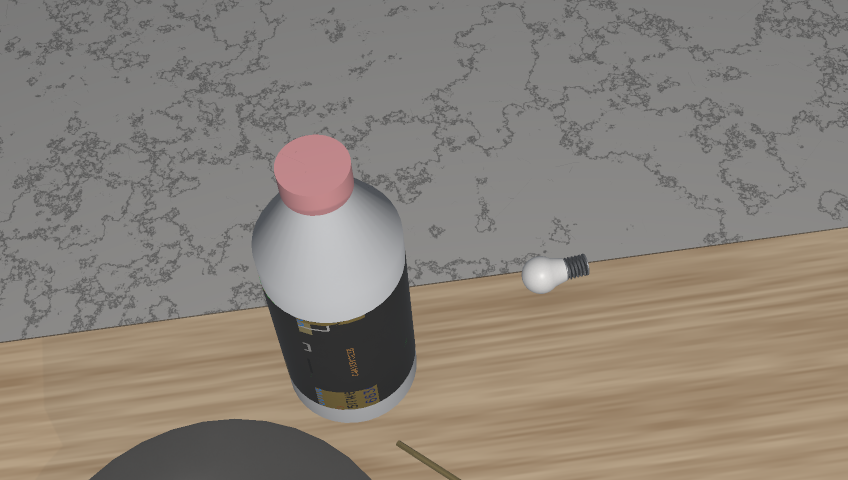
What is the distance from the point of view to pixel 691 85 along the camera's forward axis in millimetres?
1555

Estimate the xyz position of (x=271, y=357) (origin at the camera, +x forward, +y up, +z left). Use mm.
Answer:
(595, -60, 78)

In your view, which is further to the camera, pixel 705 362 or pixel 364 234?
pixel 705 362

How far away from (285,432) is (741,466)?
0.710 feet

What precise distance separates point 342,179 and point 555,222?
3.326 feet

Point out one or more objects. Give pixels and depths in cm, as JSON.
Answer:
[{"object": "bulb", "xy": [552, 272], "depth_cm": 59.5}]

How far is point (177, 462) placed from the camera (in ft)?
1.811

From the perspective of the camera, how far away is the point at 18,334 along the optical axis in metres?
1.388

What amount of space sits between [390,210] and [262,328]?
0.472 feet

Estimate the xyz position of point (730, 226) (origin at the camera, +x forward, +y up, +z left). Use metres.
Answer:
(1.428, 0.017, -0.375)

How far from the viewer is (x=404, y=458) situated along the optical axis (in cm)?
56.1

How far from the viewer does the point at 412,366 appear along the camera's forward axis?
57.3 cm

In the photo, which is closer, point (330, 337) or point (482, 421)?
point (330, 337)

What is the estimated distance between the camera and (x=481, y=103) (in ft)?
5.097

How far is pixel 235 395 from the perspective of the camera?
0.584 m

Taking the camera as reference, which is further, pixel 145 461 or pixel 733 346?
pixel 733 346

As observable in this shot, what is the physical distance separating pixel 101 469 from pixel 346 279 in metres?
0.169

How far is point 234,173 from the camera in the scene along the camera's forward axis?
4.945 feet
